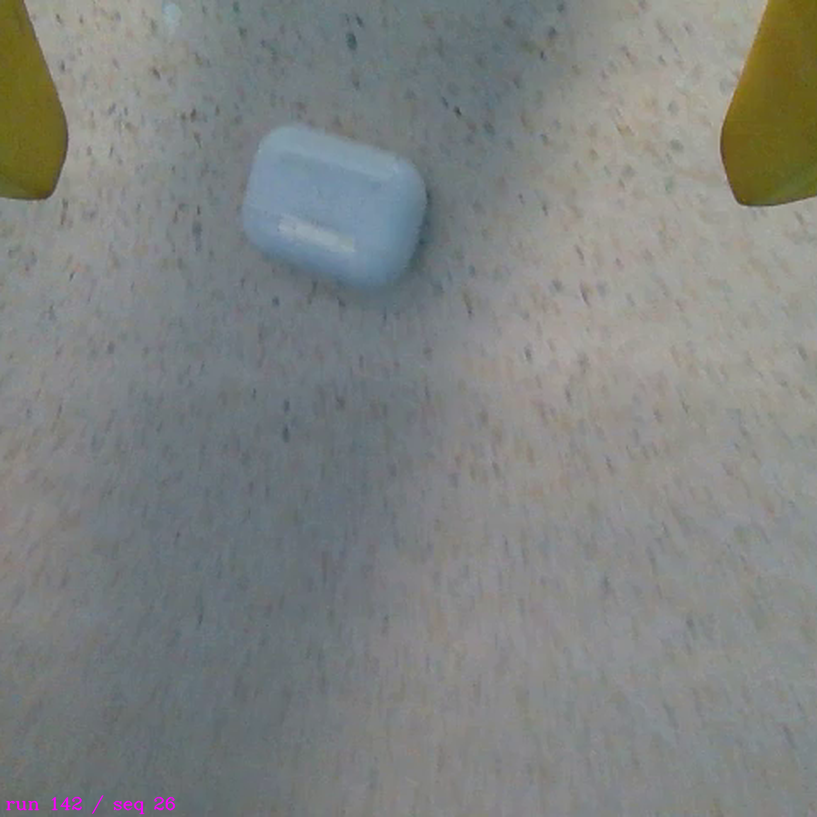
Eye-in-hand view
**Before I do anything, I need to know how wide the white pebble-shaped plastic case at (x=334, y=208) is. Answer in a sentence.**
A grasp on the white pebble-shaped plastic case at (x=334, y=208) requires a jaw opening of about 0.060m.

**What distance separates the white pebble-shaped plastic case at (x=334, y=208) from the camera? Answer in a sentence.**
Judging by eye, the white pebble-shaped plastic case at (x=334, y=208) is 0.212m from the camera.

